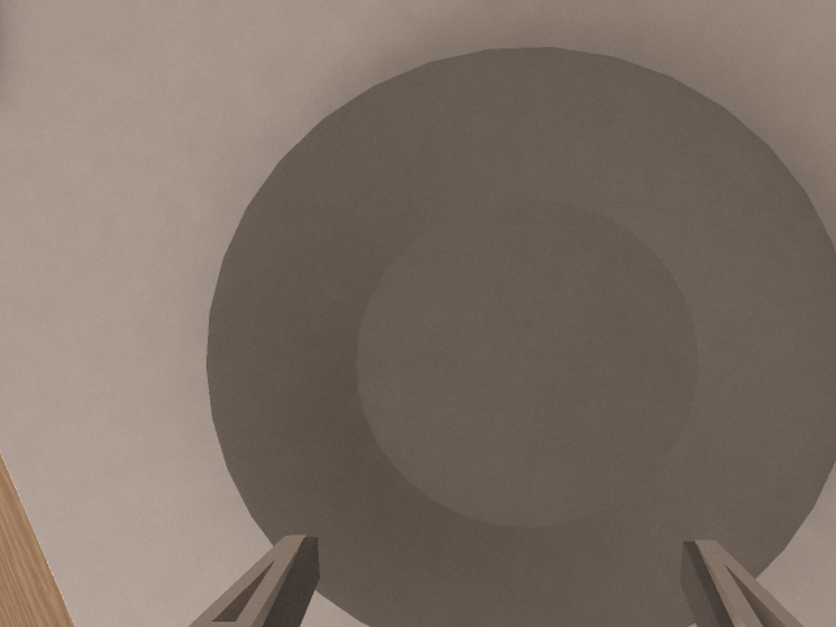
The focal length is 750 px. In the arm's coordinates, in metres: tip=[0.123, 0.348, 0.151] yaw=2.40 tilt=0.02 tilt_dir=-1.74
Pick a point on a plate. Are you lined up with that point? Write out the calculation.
Plate: pixel (529, 345)
Spot straight below the gripper: (504, 391)
Gap right in the picture ≈ 0.006 m
Gap up in the picture ≈ 0.014 m
Picture right, in the arm's axes = (cos(yaw), sin(yaw)) = (cos(2.40), sin(2.40)) = (-0.737, 0.675)
Picture up, in the arm's axes = (-sin(yaw), cos(yaw)) = (-0.675, -0.737)
Move = gap right × picture right + gap up × picture up = 0.006 × (-0.737, 0.675) + 0.014 × (-0.675, -0.737) = (-0.014, -0.006) m
Target = tip + move = (0.123, 0.348) + (-0.014, -0.006) = (0.109, 0.342) m
Length of the move = √((-0.014)² + (-0.006)²) = 0.015 m
Lined up (within 0.02 m)? 0.015 < 0.02, so yes
